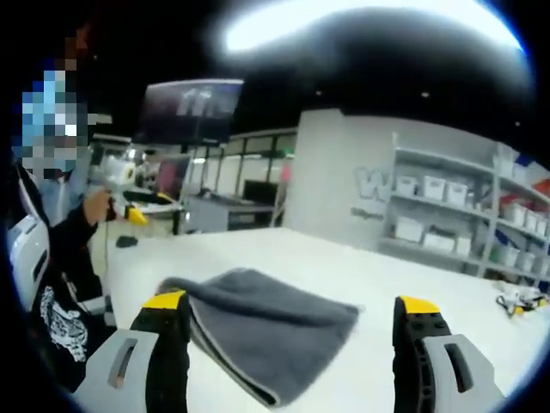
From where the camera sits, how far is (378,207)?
8.303 feet

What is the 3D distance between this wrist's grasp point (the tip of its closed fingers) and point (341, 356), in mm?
243

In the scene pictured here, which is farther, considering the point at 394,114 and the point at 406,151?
the point at 394,114

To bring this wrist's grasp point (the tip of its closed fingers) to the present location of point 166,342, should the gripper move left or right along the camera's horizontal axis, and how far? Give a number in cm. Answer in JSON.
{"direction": "left", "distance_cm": 6.3}

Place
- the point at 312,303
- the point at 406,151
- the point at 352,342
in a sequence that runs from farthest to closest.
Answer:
the point at 406,151
the point at 312,303
the point at 352,342

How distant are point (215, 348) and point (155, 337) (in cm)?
11.1

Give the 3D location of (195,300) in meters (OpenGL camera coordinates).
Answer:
(-0.187, -0.176, -0.312)

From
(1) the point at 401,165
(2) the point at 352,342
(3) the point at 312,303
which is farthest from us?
(1) the point at 401,165

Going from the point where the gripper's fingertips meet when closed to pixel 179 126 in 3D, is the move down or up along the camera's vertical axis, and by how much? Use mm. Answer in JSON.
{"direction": "up", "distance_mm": 481}

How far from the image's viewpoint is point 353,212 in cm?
273.2

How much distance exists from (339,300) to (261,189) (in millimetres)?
3877

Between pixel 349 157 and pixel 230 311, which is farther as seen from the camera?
pixel 349 157

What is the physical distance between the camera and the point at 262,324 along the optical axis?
0.971ft

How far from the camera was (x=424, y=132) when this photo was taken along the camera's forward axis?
2.042 metres

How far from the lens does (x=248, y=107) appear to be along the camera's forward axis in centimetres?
348.1

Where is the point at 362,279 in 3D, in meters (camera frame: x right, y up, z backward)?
(0.281, -0.239, -0.609)

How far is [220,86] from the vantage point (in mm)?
670

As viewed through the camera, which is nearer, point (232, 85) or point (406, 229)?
point (232, 85)

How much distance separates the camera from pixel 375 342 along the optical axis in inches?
10.73

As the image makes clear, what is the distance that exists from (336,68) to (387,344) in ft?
9.291

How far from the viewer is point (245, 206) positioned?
2.644 meters

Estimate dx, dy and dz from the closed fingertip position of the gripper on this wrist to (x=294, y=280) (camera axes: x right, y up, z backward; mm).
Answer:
(13, -149, -411)

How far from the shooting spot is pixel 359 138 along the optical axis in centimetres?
266.2

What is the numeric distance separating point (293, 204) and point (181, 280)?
2.822 metres

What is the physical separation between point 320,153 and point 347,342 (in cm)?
297.4

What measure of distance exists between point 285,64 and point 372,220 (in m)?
2.667

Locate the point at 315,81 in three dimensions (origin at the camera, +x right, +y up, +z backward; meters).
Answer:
(0.455, 2.077, -2.264)
